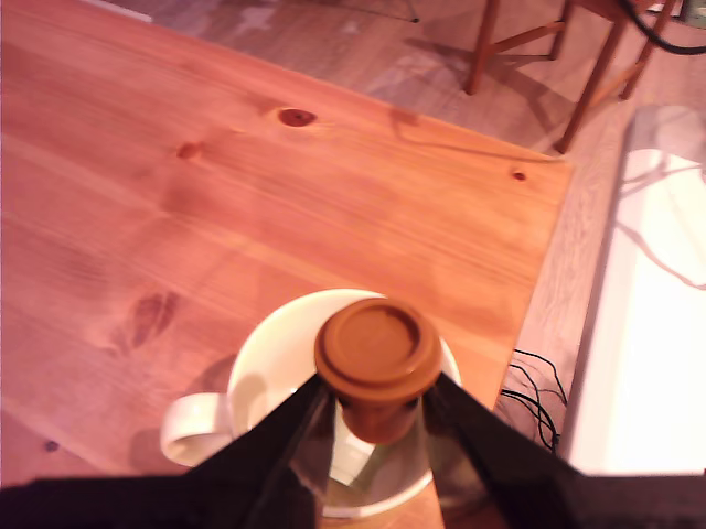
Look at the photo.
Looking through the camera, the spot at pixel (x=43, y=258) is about 29.6 cm away.
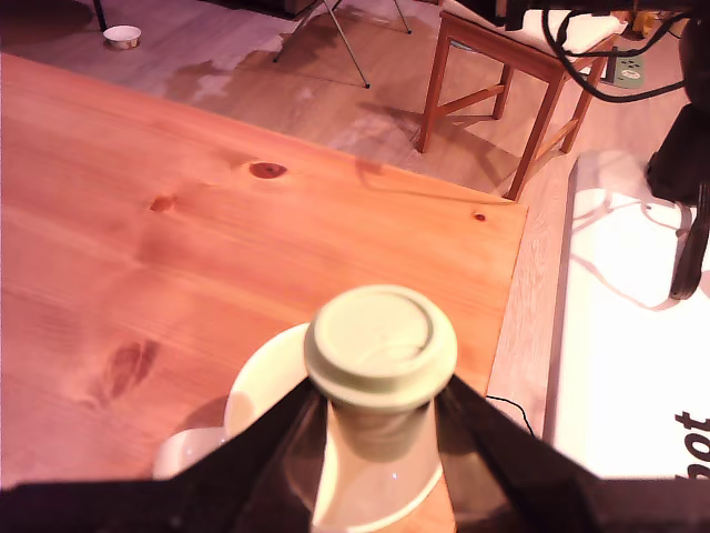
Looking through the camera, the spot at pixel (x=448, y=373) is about 11.3 cm away.
